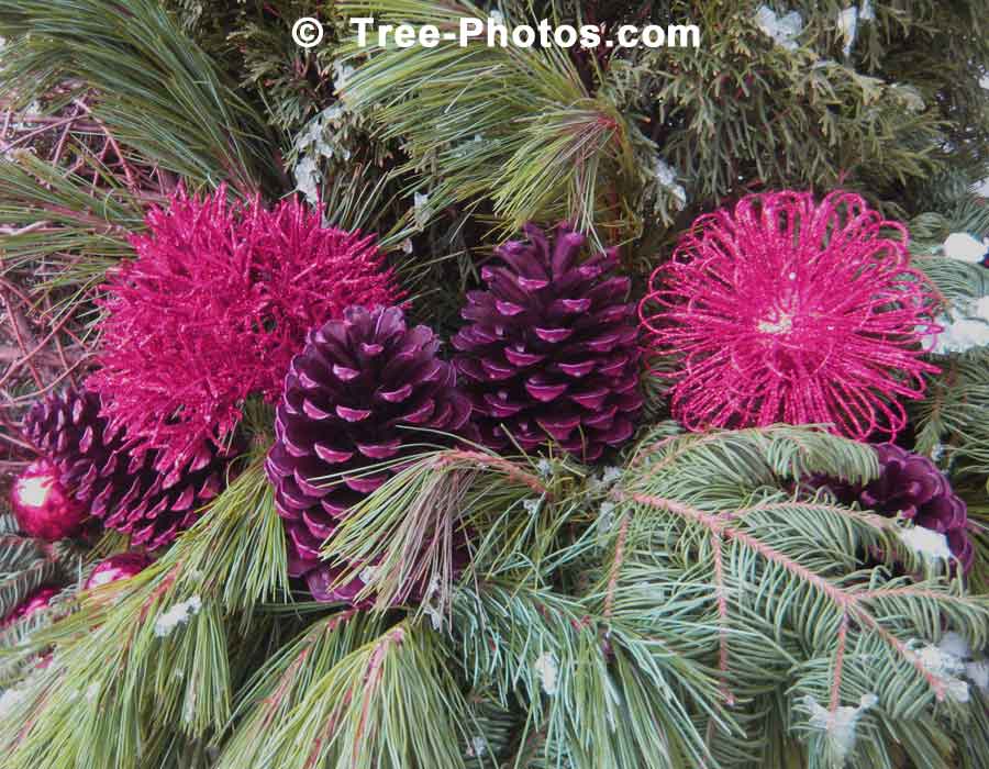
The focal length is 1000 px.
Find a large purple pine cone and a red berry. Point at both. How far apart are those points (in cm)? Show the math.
Large purple pine cone: at (352, 425), depth ≈ 32.1 cm
Red berry: at (45, 503), depth ≈ 38.9 cm
Offset across the image ≈ 13.3 cm
Depth offset = 38.9 - 32.1 = 6.8 cm
Total distance = √(offset across the image² + depth offset²) = √(13.3² + 6.8²) = 14.9 cm
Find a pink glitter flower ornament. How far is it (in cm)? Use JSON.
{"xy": [221, 313], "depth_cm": 32.9}
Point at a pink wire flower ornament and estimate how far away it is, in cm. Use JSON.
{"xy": [792, 316], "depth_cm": 33.3}
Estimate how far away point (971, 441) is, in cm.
33.4
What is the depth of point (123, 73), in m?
0.370
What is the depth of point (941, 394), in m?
0.345
